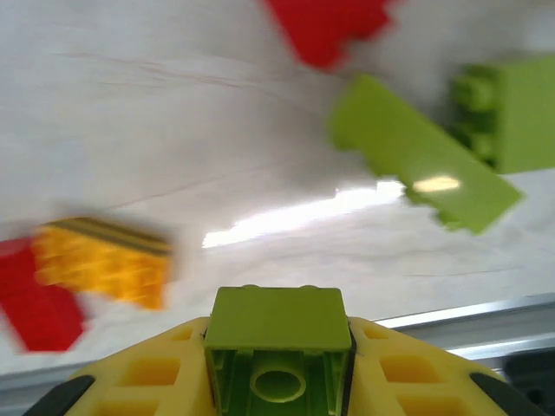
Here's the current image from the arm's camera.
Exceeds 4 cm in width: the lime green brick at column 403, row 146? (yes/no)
no
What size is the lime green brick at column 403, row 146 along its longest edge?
around 6.2 cm
